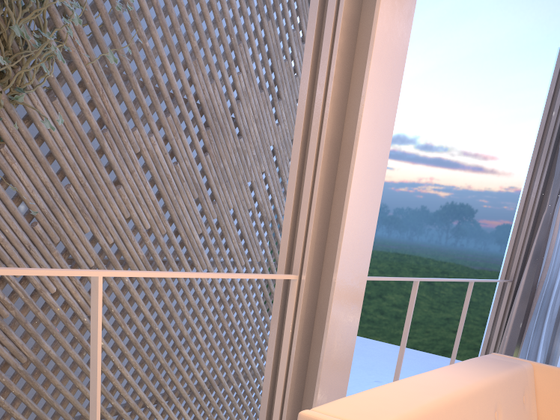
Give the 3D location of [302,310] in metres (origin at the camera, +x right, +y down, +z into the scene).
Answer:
(0.05, 0.21, 1.46)

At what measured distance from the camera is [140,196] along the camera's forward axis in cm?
323

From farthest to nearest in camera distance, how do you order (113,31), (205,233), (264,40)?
(264,40) > (205,233) > (113,31)

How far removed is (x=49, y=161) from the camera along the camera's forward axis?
2827 mm

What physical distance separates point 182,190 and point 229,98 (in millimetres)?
626

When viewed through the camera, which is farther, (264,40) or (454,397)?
(264,40)

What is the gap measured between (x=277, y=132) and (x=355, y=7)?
2838 millimetres

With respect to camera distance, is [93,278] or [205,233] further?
[205,233]

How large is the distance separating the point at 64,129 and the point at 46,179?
0.21 meters

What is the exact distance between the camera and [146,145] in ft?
10.7

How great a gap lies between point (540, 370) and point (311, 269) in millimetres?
656

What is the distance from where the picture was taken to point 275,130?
4.33 meters

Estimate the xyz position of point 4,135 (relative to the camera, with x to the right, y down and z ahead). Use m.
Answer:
(-1.00, -0.24, 2.57)

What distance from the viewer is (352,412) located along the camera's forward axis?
0.88 m

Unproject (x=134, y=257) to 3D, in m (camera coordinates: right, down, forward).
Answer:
(-0.71, 0.22, 3.21)

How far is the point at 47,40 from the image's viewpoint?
100 inches

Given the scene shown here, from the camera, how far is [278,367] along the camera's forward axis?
4.94 feet

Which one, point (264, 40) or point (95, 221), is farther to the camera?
point (264, 40)

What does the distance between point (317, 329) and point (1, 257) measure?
1557mm

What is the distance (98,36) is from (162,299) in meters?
1.17

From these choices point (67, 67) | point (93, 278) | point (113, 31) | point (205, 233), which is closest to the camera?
point (93, 278)

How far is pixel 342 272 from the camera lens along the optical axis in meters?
1.43

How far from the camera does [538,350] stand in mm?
2912
